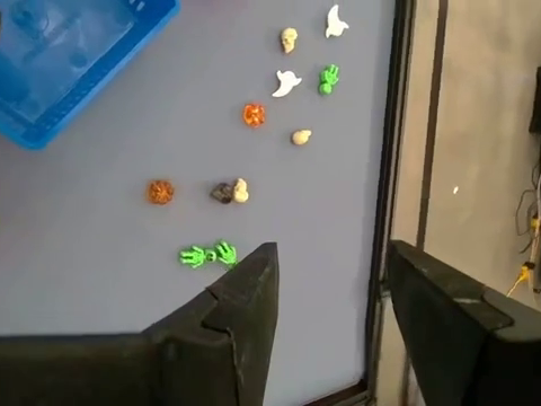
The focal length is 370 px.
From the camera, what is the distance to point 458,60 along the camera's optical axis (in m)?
1.796

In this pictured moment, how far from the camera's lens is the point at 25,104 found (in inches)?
11.19

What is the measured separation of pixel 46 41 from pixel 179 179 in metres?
0.147

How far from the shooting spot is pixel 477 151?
78.77 inches

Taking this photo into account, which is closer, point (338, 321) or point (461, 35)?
point (338, 321)

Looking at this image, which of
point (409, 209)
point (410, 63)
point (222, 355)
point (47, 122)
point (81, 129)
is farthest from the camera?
point (409, 209)

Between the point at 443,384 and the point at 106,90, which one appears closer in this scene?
the point at 443,384

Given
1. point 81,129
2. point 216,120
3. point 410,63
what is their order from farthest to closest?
point 410,63 → point 216,120 → point 81,129

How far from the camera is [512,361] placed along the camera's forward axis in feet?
0.167

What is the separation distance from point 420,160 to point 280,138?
1541mm

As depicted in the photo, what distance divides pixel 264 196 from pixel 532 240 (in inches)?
112.81

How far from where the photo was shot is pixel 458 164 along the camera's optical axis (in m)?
1.919

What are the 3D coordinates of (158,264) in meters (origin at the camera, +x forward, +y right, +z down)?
(0.353, -0.105, 0.058)

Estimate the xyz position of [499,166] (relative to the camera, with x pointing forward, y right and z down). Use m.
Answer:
(2.145, 1.410, -0.225)

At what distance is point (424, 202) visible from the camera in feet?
5.937

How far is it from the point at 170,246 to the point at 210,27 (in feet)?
0.691

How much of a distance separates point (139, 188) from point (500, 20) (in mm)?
2367

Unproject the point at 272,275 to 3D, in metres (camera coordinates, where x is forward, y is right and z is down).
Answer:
(0.089, 0.001, 0.018)

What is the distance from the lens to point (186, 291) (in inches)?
14.58

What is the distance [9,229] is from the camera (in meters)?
0.292

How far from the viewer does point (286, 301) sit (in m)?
0.435

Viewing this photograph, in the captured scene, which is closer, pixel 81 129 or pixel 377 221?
pixel 81 129

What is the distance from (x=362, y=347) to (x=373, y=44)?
0.413 metres
